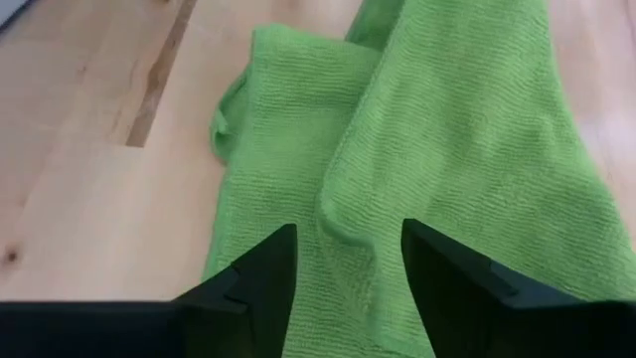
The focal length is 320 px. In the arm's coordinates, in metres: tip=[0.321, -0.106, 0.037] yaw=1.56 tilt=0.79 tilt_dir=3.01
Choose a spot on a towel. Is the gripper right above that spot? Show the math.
Towel: at (447, 149)
Where the gripper would land: (333, 260)
Error right in the picture ≈ 0.050 m
Error up in the picture ≈ 0.047 m
Picture right, in the arm's axes = (cos(yaw), sin(yaw)) = (cos(1.56), sin(1.56)) = (0.011, 1.000)
Picture up, in the arm's axes = (-sin(yaw), cos(yaw)) = (-1.000, 0.011)
Move = error right × picture right + error up × picture up = 0.050 × (0.011, 1.000) + 0.047 × (-1.000, 0.011) = (-0.046, 0.051) m
Goal = tip + move = (0.321, -0.106) + (-0.046, 0.051) = (0.275, -0.055) m
Length of the move = √((-0.046)² + 0.051²) = 0.069 m
Lined up (within 0.02 m)? 0.069 ≥ 0.02, so no
